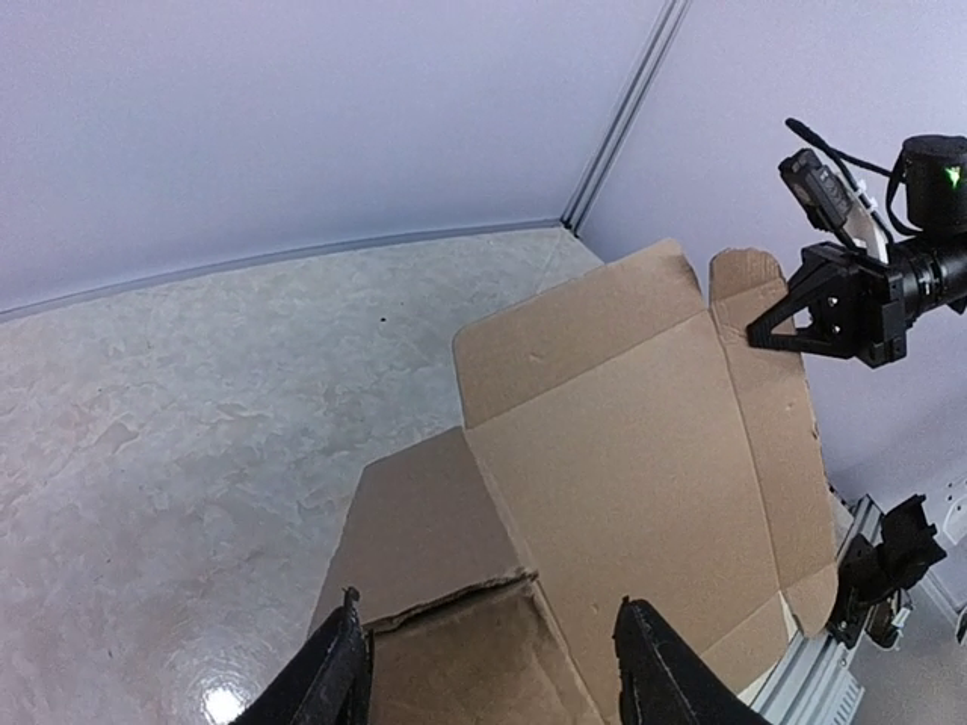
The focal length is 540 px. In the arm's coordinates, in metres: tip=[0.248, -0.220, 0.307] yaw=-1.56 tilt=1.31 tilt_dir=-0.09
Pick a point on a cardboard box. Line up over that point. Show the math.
Cardboard box: at (632, 453)
Spot straight below the gripper: below the image
Gap right in the image ~ 0.130 m
Gap up in the image ~ 0.154 m
Image right, in the arm's axes = (cos(yaw), sin(yaw)) = (cos(-1.56), sin(-1.56)) = (0.011, -1.000)
Image up, in the arm's axes = (-sin(yaw), cos(yaw)) = (1.000, 0.011)
Move = gap right * image right + gap up * image up = 0.130 * (0.011, -1.000) + 0.154 * (1.000, 0.011) = (0.155, -0.128) m
Target = tip + move = (0.248, -0.220) + (0.155, -0.128) = (0.403, -0.348) m
Length of the move = sqrt(0.155**2 + (-0.128)**2) = 0.201 m
Lined up to begin with (within 0.02 m)? 0.201 >= 0.02, so no
